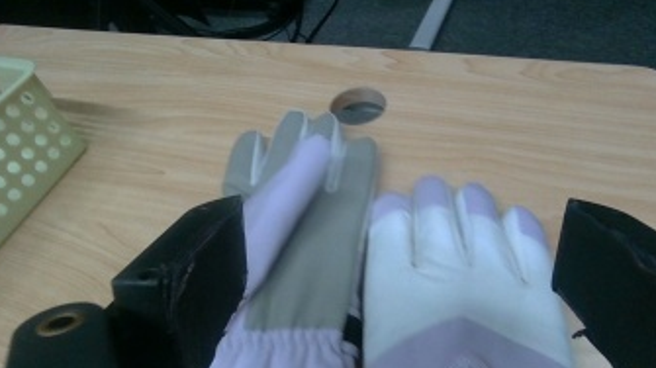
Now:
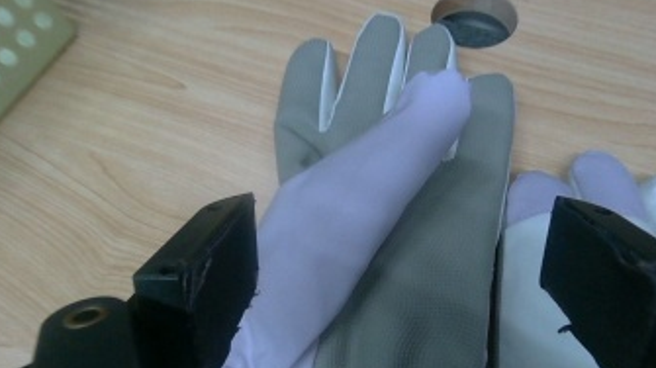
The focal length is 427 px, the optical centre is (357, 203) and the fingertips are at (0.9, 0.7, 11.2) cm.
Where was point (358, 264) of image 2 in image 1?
[270, 253]
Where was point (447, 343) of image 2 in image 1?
[327, 291]
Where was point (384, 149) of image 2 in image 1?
[280, 184]
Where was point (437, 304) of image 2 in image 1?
[323, 271]
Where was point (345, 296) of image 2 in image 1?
[264, 273]
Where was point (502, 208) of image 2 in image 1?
[367, 215]
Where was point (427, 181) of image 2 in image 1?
[311, 203]
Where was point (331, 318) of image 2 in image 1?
[257, 287]
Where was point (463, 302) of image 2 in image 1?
[338, 268]
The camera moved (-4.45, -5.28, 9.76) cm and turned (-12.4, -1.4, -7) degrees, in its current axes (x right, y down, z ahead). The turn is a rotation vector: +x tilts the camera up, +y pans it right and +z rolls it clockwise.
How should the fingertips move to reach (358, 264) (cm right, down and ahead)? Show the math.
Same point in image 1: (270, 253)
Lens distortion: small
With the camera's turn undone = (270, 253) rotated by (12.4, 1.4, 7) degrees = (281, 150)
Parallax in y = 150 - 264 = -114 px
Pixels from centre = 150 - 203 = -53 px
Depth = (focal length * move down - pixels from centre * move ahead) / parallax = (427 * (-5.28) - (-53) * 9.76) / (-114) = (-2254.56 - (-517.28)) / (-114) = -1737.28 / (-114) = 15.2 cm
Right of the camera = (x - centre x) * depth / focal length = (358 - 357) * 15.2 / 427 = 0.0 cm
Down from the camera = (y - centre y) * depth / focal length = (264 - 203) * 15.2 / 427 = 2.2 cm
Offset = (right, down, depth) - fingertips = (0.0, 2.2, 15.2) - (0.9, 0.7, 11.2) = (-0.9, 1.5, 4.0) cm
Would the fingertips close on that exact spot? no
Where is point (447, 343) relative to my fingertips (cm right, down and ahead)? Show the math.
Same point in image 1: (327, 291)
Lens distortion: small
With the camera's turn undone = (327, 291) rotated by (12.4, 1.4, 7) degrees = (333, 194)
Parallax in y = 194 - 343 = -149 px
Pixels from centre = 194 - 203 = -9 px
Depth = (focal length * move down - pixels from centre * move ahead) / parallax = (427 * (-5.28) - (-9) * 9.76) / (-149) = (-2254.56 - (-87.84)) / (-149) = -2166.72 / (-149) = 14.5 cm
Right of the camera = (x - centre x) * depth / focal length = (447 - 357) * 14.5 / 427 = 3.1 cm
Down from the camera = (y - centre y) * depth / focal length = (343 - 203) * 14.5 / 427 = 4.8 cm
Offset = (right, down, depth) - fingertips = (3.1, 4.8, 14.5) - (0.9, 0.7, 11.2) = (2.2, 4.1, 3.3) cm
Would the fingertips close on that exact spot? no
